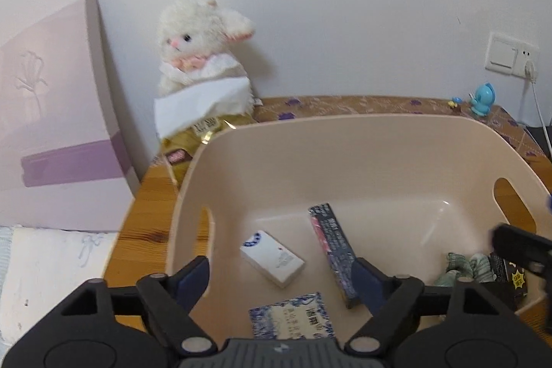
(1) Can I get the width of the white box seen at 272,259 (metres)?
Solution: The white box seen at 272,259 measures 0.034 metres across.
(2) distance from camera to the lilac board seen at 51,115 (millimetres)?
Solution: The z-distance from the camera to the lilac board seen at 51,115 is 447 millimetres.
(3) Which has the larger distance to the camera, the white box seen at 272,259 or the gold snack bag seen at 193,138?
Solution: Measured from the camera, the farther of the white box seen at 272,259 and the gold snack bag seen at 193,138 is the gold snack bag.
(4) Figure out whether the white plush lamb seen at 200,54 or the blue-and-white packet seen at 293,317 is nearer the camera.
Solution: Of the white plush lamb seen at 200,54 and the blue-and-white packet seen at 293,317, the one nearer the lens is the blue-and-white packet.
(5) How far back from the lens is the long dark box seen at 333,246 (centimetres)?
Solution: The long dark box seen at 333,246 is at a depth of 26.6 centimetres.
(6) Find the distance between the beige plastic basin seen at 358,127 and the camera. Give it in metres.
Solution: The beige plastic basin seen at 358,127 lies at roughly 0.259 metres from the camera.
